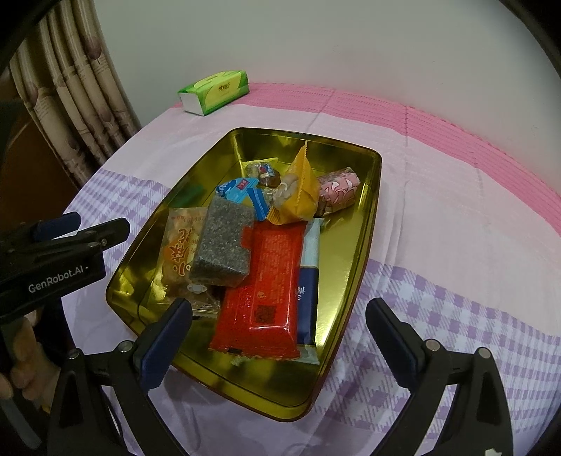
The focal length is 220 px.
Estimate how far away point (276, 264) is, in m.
0.154
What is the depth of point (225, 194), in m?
0.196
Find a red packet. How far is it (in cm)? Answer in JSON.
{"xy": [261, 291], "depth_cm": 14.3}
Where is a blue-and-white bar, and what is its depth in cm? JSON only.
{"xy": [308, 280], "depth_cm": 15.8}
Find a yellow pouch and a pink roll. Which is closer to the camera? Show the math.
Yellow pouch: pixel (298, 196), depth: about 14.9 cm
Pink roll: pixel (338, 189), depth: about 18.8 cm
Compare the depths: 14.9 < 18.8
Answer: yellow pouch
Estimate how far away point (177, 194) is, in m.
0.190
